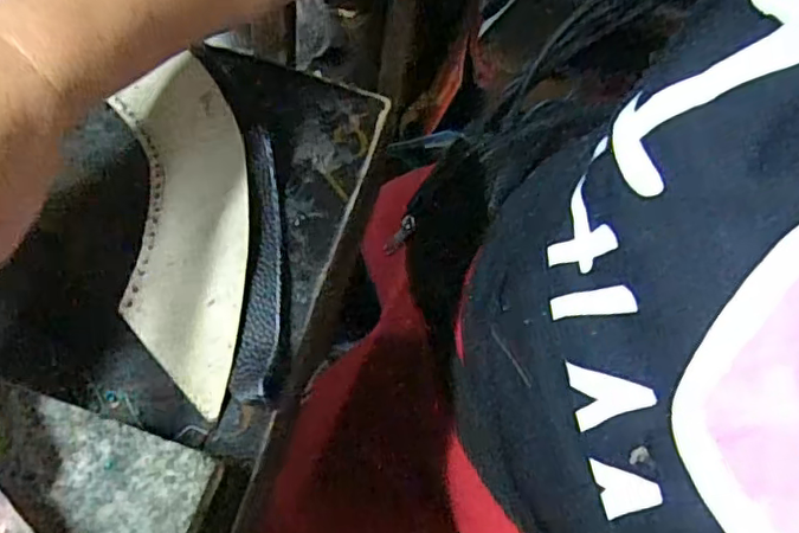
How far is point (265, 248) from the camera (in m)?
0.298
